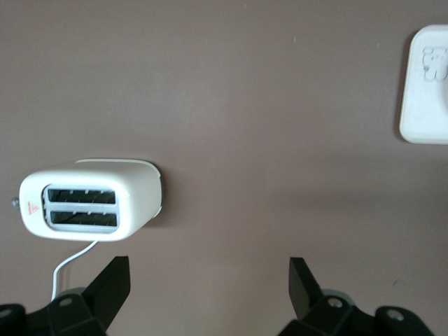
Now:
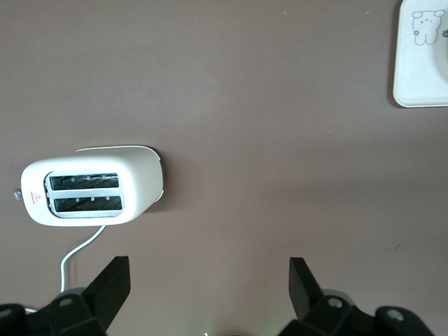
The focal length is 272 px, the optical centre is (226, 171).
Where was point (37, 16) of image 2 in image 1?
[51, 28]
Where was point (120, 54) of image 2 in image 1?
[129, 69]
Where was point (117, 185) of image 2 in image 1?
[113, 202]
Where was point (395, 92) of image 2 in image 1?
[402, 126]
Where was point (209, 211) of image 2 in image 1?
[206, 231]
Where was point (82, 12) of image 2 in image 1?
[95, 27]
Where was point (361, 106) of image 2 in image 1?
[366, 137]
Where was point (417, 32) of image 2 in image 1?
[427, 67]
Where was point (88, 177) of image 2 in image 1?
[86, 191]
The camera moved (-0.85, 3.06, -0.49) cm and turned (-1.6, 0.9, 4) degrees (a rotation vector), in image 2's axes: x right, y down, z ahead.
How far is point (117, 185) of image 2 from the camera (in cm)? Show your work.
Same point in image 1: (113, 202)
Lens distortion: small
With the camera's turn undone = (113, 202) rotated by (1.6, -0.9, -4) degrees = (111, 202)
Shift in y = 202 - 185 = 17 px
Pixels from centre = 202 - 171 = 31 px
Depth = (focal length * move down - pixels from centre * move ahead) / shift = (272 * 3.06 - 31 * (-0.49)) / 17 = (832.32 - (-15.19)) / 17 = 847.51 / 17 = 49.9 cm
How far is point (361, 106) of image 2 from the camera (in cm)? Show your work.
Same point in image 1: (366, 137)
Lens distortion: small
With the camera's turn undone = (366, 137) rotated by (1.6, -0.9, -4) degrees = (358, 120)
Shift in y = 120 - 106 = 14 px
Pixels from centre = 120 - 171 = -51 px
Depth = (focal length * move down - pixels from centre * move ahead) / shift = (272 * 3.06 - (-51) * (-0.49)) / 14 = (832.32 - 24.99) / 14 = 807.33 / 14 = 57.7 cm
